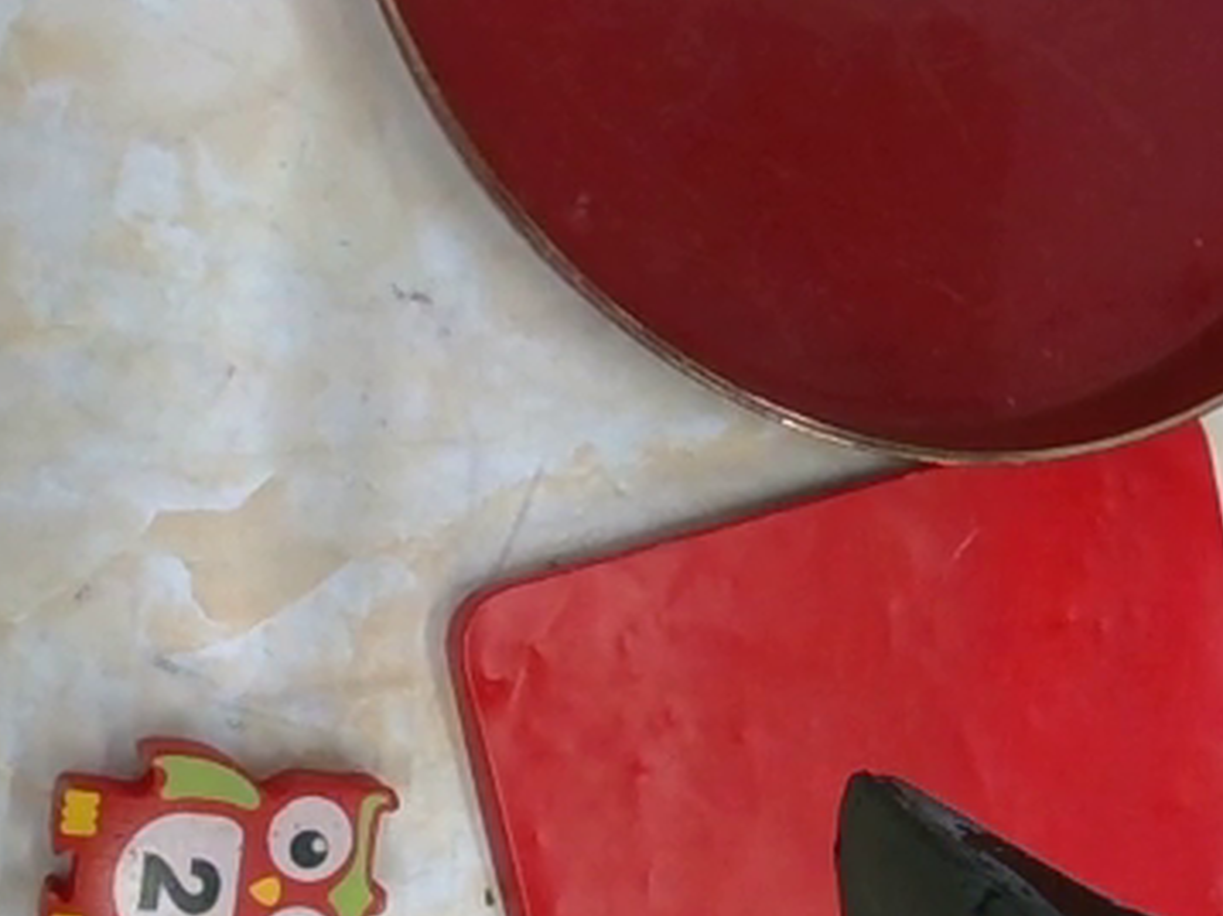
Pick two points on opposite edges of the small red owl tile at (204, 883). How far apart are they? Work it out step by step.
Real size ≈ 6.4 cm
Edge pixels: (70, 867), (382, 905)
Size in the image = sqrt((382 - 70)^2 + (905 - 867)^2) = 314 px
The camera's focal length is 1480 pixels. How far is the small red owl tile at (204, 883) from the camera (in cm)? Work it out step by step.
Depth = focal length * real size / size in the image = 1480 * 6.4 / 314 = 30.2 cm
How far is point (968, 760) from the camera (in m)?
0.356
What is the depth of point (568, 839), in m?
0.331
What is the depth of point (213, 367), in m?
0.312
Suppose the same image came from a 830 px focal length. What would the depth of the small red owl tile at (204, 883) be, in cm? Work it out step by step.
Depth = focal length * real size / size in the image = 830 * 6.4 / 314 = 16.9 cm
